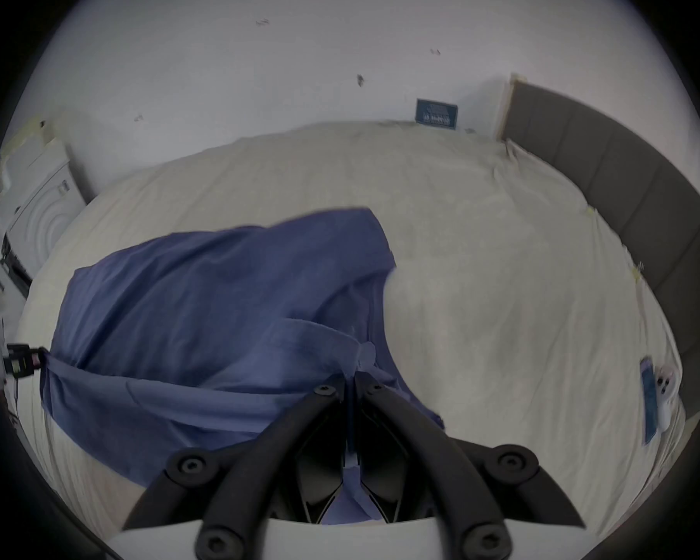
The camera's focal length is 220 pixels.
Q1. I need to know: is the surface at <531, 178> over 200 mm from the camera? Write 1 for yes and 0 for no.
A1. 1

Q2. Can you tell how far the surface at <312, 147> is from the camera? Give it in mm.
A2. I'd estimate 486 mm.

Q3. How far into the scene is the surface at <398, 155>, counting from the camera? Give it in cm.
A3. Depth: 43.8 cm.

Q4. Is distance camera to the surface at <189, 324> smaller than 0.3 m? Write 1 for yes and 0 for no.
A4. 1

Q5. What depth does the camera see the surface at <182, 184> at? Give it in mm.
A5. I'd say 434 mm.

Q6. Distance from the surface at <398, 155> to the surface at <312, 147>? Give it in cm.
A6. Looks like 21.4 cm.

